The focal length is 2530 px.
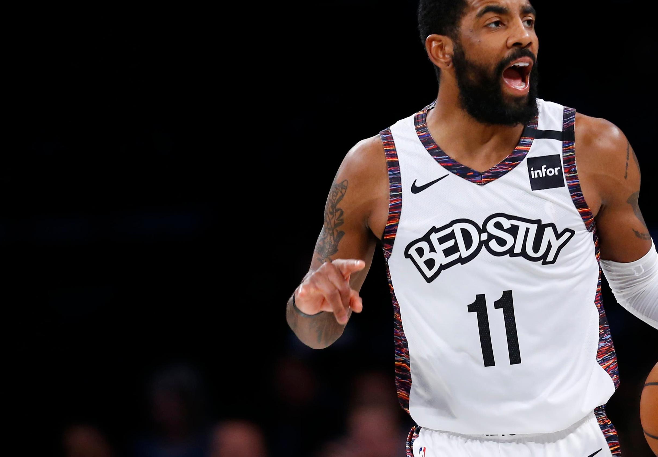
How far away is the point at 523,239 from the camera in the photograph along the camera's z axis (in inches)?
305

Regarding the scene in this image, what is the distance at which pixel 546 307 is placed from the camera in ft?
25.4

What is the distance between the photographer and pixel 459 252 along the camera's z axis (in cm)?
777

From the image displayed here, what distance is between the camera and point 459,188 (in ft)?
25.9

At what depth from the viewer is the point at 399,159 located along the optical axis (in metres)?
8.06

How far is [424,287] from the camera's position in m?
7.87

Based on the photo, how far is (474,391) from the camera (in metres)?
7.72

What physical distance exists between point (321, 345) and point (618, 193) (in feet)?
3.48

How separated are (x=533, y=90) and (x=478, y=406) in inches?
41.2

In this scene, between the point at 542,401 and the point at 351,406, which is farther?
the point at 351,406

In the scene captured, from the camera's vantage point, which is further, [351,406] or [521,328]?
[351,406]

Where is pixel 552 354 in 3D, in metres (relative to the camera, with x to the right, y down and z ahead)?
(0.68, 0.39, 7.73)

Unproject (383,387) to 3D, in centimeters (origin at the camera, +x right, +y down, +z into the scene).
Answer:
(37, 107, 1701)

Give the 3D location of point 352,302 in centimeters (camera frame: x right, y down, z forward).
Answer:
(7, 21, 728)

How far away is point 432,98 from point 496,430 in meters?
11.6

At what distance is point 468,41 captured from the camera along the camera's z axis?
7945mm

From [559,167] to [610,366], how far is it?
0.68m

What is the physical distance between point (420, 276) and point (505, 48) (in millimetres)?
755

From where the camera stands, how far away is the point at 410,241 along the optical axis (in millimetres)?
7876

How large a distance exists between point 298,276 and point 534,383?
444 inches
